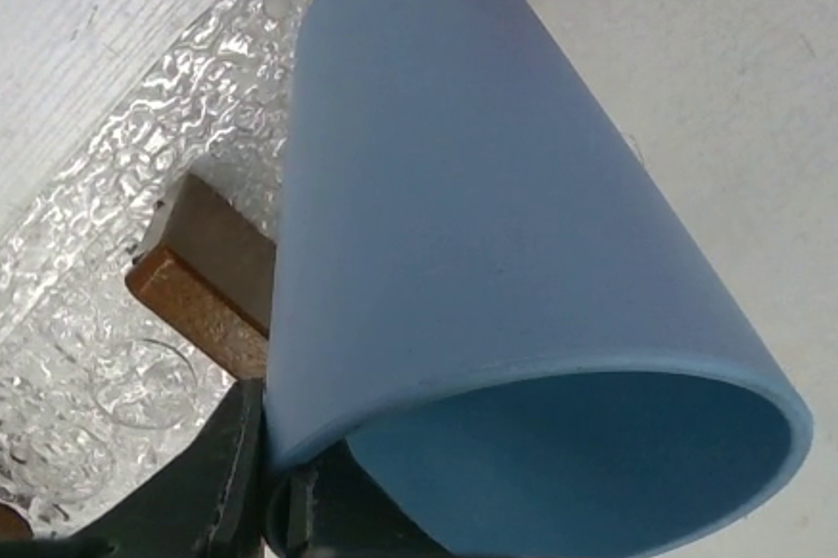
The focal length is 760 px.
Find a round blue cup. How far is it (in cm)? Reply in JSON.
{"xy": [501, 319], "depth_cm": 9.6}
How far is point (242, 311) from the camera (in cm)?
22.6
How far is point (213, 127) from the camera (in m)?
0.282
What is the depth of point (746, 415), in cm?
12.4
